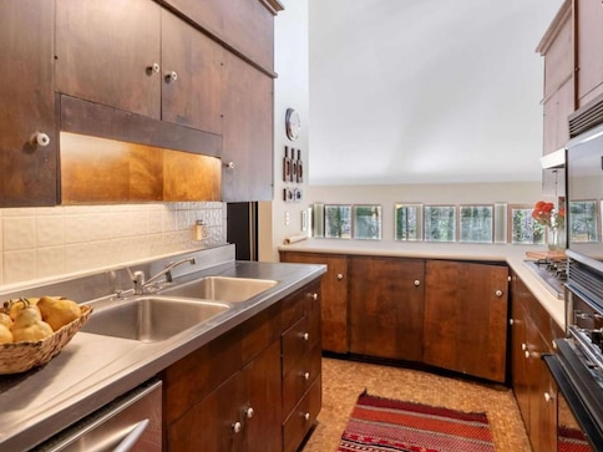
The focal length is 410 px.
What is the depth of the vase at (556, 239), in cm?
264.0
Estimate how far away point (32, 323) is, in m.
0.930
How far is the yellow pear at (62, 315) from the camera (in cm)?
103.8
